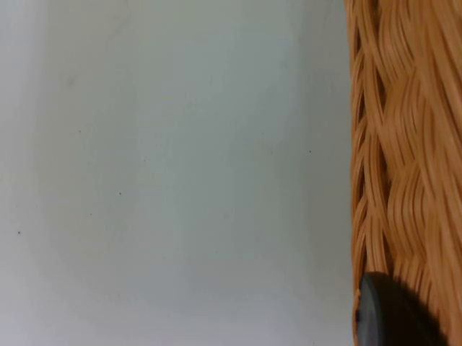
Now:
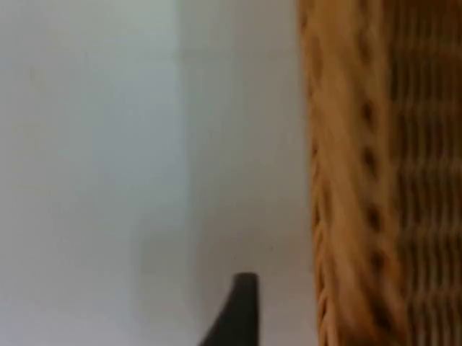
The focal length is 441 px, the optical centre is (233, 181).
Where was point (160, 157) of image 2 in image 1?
out of view
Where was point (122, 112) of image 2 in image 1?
out of view
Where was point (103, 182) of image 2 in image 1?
out of view
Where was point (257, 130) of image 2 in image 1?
out of view
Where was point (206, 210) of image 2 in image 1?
out of view
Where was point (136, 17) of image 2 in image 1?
out of view
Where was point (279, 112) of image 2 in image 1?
out of view
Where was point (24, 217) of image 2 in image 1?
out of view
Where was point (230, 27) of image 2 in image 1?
out of view
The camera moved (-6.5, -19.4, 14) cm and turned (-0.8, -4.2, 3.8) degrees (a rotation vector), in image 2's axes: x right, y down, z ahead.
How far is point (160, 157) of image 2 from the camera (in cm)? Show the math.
Match in image 1: out of view, so can't triangulate
Depth ≈ 17.8 cm
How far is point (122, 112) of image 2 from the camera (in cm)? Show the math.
Match in image 1: out of view, so can't triangulate
Depth ≈ 17.6 cm
